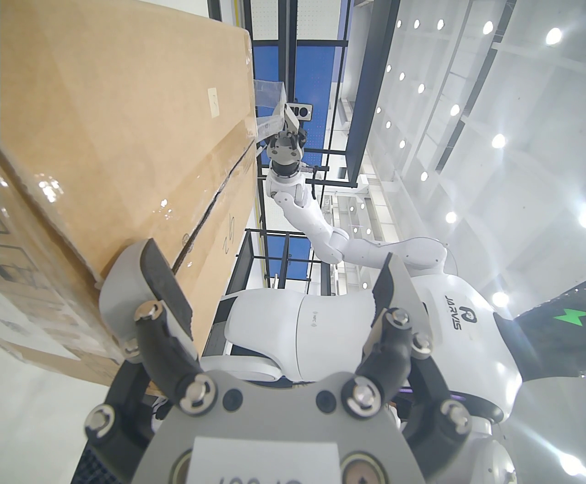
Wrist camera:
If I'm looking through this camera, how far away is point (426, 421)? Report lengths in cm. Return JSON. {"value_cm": 6.1}
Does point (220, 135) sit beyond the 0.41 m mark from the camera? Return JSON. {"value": false}
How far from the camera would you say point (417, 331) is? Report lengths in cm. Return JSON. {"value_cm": 7.6}
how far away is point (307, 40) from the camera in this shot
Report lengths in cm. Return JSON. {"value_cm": 220.6}
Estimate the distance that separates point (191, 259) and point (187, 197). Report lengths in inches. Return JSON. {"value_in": 1.8}
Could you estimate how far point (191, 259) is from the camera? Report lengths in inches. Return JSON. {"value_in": 6.2}
